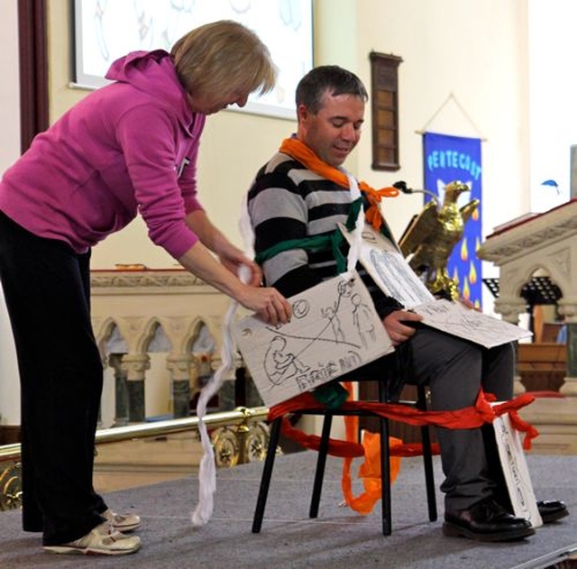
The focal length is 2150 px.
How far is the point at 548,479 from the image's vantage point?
6.79 metres

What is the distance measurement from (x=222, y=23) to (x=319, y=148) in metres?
0.72

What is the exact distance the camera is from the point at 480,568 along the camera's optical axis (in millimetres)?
4374

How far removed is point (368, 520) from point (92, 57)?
770 cm

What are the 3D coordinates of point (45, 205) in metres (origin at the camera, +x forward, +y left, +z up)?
(4.61, 0.52, 0.17)

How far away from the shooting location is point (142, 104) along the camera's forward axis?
449cm

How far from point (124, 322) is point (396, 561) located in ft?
19.0

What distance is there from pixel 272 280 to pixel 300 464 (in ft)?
8.70

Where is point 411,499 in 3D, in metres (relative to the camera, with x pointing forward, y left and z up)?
(6.13, -0.35, -0.61)

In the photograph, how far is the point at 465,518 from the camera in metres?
4.84

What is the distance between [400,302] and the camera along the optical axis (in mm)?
4972

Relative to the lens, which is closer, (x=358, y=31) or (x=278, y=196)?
(x=278, y=196)

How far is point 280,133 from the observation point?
15.4 m

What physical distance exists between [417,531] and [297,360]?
568 millimetres

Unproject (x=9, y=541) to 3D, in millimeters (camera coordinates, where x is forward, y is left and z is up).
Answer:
(5119, 663, -611)

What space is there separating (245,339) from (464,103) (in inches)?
546

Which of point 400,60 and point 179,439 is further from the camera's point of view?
point 400,60

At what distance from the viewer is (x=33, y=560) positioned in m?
4.70

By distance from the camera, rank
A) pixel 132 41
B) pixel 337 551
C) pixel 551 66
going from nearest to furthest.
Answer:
pixel 337 551 → pixel 132 41 → pixel 551 66

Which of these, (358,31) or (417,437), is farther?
(358,31)

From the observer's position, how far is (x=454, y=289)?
853cm

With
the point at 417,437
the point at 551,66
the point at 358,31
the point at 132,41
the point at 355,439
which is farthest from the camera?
the point at 551,66

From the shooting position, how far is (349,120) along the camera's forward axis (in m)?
5.13
